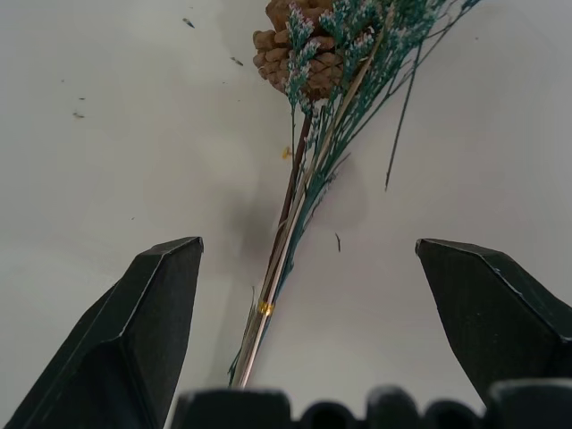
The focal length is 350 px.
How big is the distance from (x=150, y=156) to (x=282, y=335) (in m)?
0.090

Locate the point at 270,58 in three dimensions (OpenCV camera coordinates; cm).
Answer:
(-0.4, -5.2, 11.8)

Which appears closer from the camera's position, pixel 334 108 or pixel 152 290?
pixel 152 290

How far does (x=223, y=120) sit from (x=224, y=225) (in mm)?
43

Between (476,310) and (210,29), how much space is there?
0.449 feet

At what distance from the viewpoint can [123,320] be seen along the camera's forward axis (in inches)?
2.43

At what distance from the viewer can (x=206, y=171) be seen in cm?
14.4

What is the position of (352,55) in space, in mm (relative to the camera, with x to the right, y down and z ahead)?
(24, -52, 116)

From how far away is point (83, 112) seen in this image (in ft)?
0.457

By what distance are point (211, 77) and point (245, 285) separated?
0.283ft

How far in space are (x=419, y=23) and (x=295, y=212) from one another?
7.8 cm

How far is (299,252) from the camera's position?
14.5cm

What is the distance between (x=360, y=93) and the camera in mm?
124

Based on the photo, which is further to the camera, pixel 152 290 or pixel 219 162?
pixel 219 162

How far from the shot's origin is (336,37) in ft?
0.378

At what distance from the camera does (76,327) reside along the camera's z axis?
0.062 m

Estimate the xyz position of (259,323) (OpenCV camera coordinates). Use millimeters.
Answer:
(-8, 41, 130)

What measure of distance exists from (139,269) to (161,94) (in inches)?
3.67

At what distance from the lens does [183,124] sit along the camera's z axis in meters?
0.142

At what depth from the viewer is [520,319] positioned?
6.5cm

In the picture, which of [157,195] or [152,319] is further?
[157,195]
